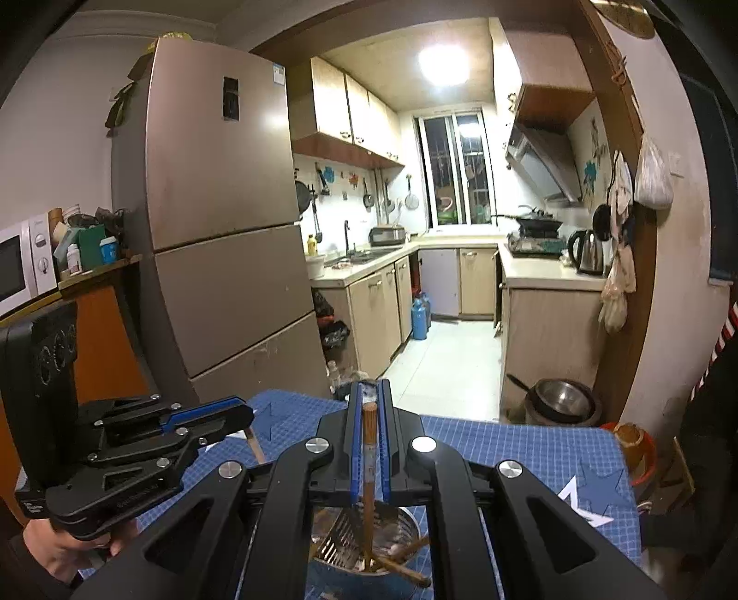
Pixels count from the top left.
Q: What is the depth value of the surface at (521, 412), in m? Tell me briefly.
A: The camera is 1.25 metres from the surface at (521, 412).
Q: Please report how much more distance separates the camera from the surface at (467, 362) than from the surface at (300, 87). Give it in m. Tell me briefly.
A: 0.69 metres.
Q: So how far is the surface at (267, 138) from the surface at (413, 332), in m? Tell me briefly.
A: 2.05 metres or so.
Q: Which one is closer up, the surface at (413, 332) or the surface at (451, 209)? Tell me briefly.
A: Should be the surface at (413, 332).
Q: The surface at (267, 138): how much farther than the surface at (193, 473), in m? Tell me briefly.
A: 0.41 metres farther.
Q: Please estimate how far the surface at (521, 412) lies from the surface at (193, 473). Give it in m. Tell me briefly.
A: It's about 1.42 metres.
